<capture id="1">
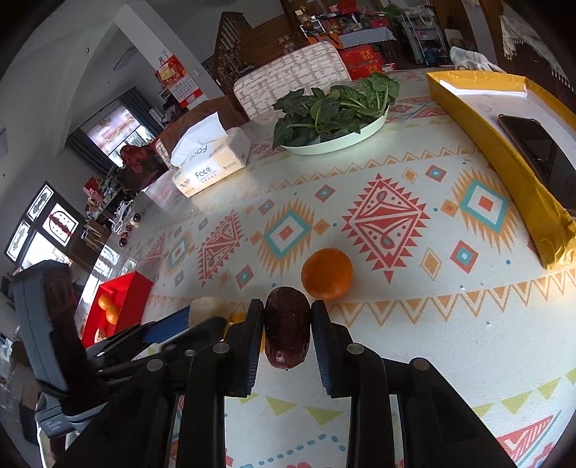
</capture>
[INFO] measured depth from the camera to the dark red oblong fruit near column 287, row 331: 101 millimeters.
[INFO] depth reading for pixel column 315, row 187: 228 millimeters.
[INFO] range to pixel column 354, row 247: 164 millimeters.
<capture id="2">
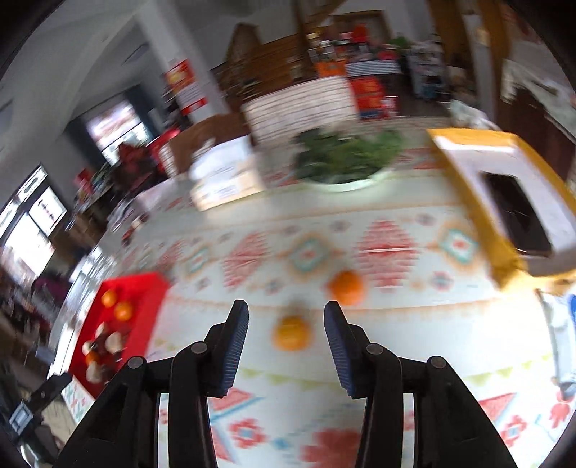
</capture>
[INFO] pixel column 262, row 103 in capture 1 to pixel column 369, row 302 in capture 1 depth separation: 551 millimeters.
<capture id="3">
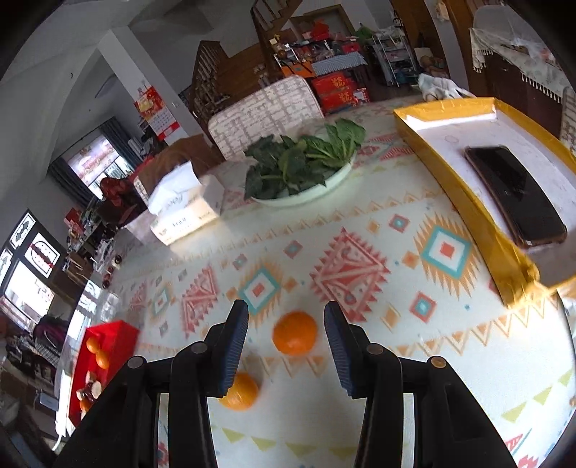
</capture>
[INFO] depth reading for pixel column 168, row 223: 361 millimeters.
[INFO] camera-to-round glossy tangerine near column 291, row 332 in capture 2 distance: 183 millimeters.
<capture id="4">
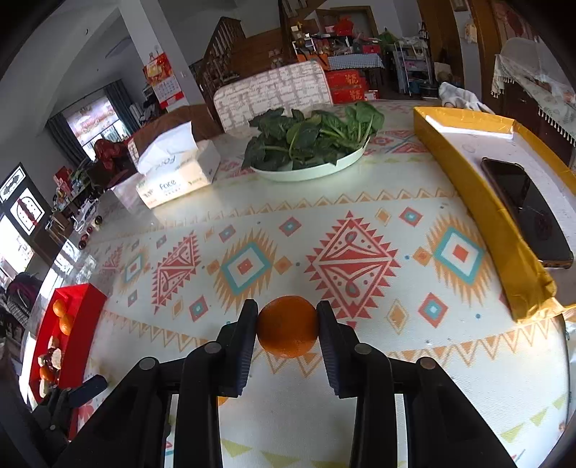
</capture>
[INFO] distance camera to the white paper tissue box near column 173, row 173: 300 millimeters.
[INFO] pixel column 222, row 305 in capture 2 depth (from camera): 261 millimeters.
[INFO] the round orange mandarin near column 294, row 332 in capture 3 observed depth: 146 millimeters.
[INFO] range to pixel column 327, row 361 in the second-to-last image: 147 millimeters.
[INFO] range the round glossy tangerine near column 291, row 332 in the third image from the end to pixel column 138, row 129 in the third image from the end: 7137 millimeters.
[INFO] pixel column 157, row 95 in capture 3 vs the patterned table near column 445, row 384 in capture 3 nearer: The patterned table near column 445, row 384 in capture 3.
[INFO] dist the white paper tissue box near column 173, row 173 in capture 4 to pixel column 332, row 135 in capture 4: 242 millimeters.
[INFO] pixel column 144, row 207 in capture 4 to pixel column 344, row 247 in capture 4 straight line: 399 millimeters.
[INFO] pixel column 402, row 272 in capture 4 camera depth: 144 millimeters.
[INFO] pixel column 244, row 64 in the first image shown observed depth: 2673 millimeters.
